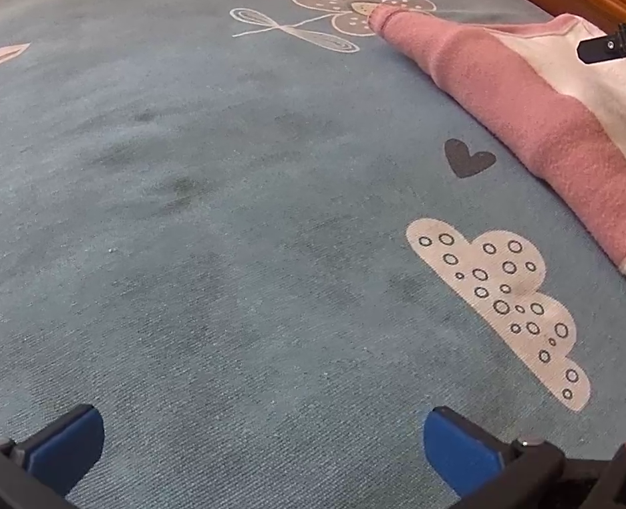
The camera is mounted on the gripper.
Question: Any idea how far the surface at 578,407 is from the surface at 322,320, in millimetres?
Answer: Best guess: 134 mm.

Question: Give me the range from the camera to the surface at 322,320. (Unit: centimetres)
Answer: About 22.0 cm.

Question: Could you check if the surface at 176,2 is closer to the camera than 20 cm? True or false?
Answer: false

